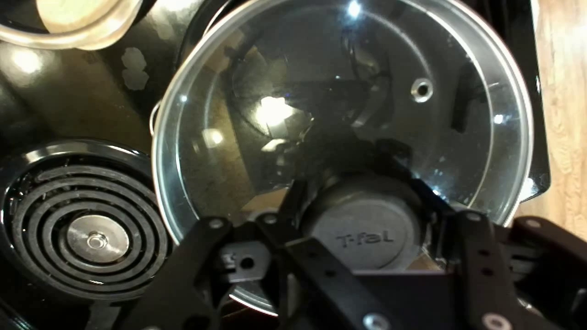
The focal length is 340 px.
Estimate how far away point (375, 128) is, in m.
0.185
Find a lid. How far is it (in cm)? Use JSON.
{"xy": [310, 80], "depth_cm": 17.7}
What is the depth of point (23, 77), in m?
0.256
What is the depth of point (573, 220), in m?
1.436
